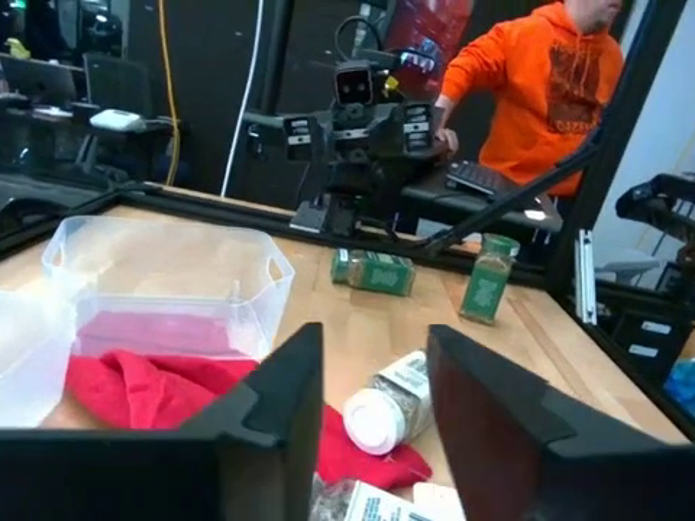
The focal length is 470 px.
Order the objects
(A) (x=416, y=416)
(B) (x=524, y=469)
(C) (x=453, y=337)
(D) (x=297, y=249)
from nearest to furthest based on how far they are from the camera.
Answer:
(B) (x=524, y=469)
(C) (x=453, y=337)
(A) (x=416, y=416)
(D) (x=297, y=249)

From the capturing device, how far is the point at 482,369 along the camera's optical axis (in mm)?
81

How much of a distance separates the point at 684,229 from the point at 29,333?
931 millimetres

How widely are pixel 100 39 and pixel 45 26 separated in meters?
0.328

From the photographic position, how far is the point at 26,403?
0.275m

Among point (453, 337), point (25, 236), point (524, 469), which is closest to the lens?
point (524, 469)

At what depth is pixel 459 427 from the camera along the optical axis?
86 mm

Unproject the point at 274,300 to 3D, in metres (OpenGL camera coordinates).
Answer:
(-0.064, -0.035, -0.407)

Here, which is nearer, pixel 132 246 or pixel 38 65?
pixel 132 246

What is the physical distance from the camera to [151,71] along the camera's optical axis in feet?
8.676

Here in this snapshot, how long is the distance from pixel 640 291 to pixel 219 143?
233.0cm

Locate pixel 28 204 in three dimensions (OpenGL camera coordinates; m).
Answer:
(-0.418, 0.073, -0.589)

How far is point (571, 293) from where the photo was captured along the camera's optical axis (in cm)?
76.5

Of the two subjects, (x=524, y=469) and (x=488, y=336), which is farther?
(x=488, y=336)

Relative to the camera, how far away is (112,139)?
2690mm

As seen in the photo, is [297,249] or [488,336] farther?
[297,249]

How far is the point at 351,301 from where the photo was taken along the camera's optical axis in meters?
0.586

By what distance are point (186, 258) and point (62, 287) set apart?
205 millimetres

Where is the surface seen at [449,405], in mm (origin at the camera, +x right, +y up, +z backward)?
(19, -28, -91)

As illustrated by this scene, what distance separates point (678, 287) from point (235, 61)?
2.337 metres

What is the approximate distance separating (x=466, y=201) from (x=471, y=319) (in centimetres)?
49.2

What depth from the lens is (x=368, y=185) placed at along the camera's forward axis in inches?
28.36

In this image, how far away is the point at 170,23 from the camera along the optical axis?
2532 millimetres
